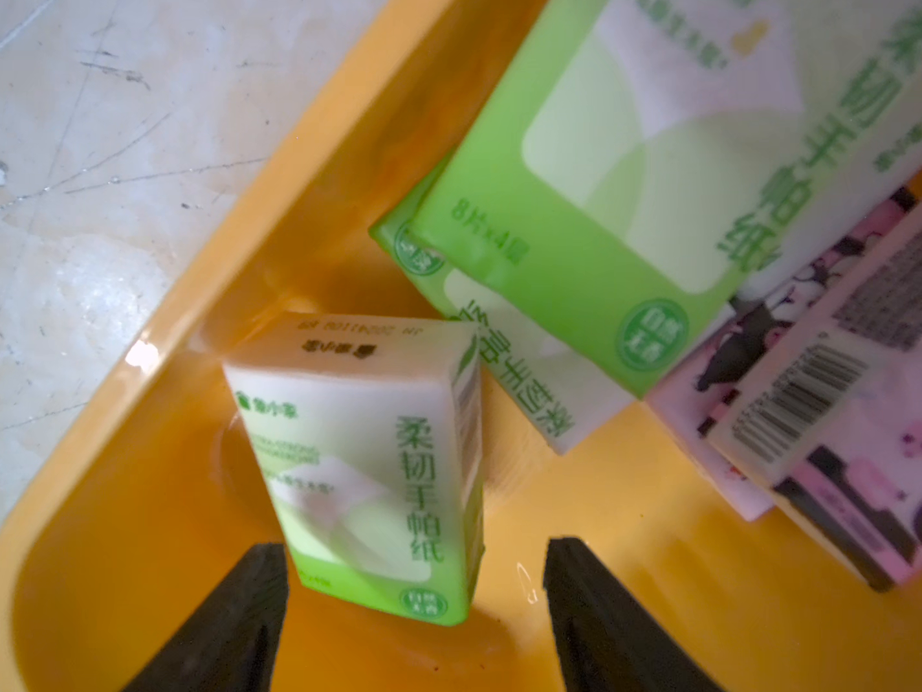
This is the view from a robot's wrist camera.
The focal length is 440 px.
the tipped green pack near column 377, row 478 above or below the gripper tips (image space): above
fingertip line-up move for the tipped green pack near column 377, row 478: left 0.7 cm; up 2.0 cm
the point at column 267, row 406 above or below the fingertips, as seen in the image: above
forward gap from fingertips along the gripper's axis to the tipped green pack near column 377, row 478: 0.7 cm
